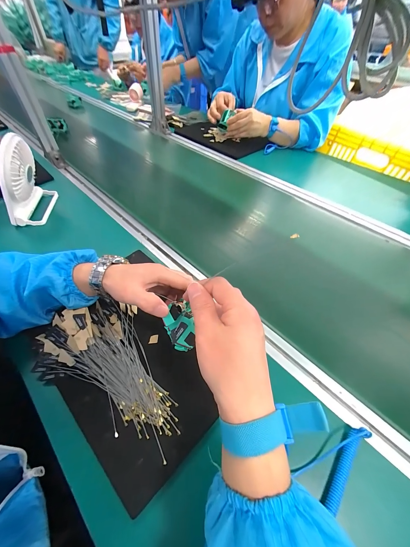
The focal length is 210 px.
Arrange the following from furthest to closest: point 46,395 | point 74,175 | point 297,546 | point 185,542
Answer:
point 74,175, point 46,395, point 185,542, point 297,546

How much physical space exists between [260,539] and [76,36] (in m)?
2.881

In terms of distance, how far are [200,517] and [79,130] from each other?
4.446 feet

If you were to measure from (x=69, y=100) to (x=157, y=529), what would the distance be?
1689 millimetres

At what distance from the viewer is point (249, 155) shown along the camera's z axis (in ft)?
2.681

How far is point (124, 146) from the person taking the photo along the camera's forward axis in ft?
2.900

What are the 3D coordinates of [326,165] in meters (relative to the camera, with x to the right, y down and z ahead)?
(0.409, -0.361, 0.806)

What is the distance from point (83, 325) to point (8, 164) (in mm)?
396

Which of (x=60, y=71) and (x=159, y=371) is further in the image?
(x=60, y=71)

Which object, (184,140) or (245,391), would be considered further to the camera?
(184,140)

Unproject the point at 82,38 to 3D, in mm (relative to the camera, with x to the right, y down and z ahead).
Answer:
(-1007, -1843, 1796)

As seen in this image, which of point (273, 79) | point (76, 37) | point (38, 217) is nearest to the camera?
point (38, 217)

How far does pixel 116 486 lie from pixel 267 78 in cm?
124.8

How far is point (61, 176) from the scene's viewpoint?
660mm

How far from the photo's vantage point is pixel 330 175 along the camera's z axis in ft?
2.568

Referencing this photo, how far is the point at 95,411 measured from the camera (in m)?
0.247

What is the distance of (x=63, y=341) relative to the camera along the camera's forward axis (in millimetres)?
284

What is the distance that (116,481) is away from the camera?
0.672 feet

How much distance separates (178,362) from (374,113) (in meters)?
1.479

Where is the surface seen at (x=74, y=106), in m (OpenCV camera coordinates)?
(-0.717, -0.878, 1.165)

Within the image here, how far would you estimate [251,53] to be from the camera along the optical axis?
3.065 ft

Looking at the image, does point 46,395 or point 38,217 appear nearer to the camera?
point 46,395

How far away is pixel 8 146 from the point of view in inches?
16.99
